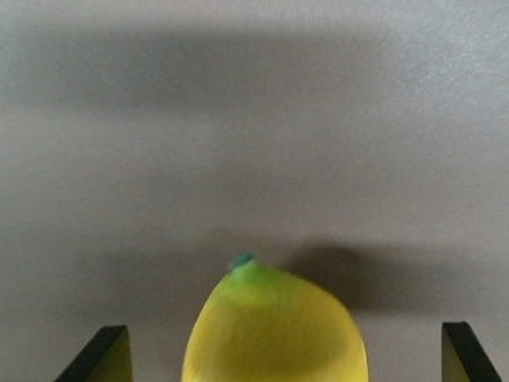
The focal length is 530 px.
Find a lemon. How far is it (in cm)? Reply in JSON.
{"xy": [274, 368], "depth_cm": 15.1}
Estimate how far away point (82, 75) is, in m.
0.197
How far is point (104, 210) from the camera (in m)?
0.205
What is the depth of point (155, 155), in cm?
20.1
